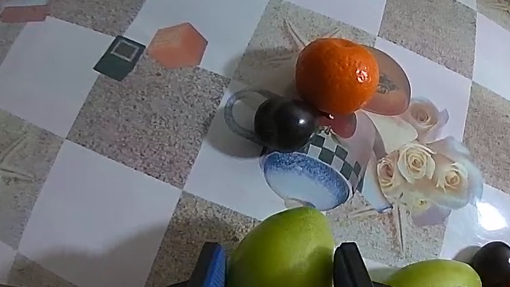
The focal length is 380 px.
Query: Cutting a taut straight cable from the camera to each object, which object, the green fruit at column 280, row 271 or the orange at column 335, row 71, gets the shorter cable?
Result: the green fruit
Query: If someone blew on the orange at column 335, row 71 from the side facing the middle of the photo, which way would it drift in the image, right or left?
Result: right
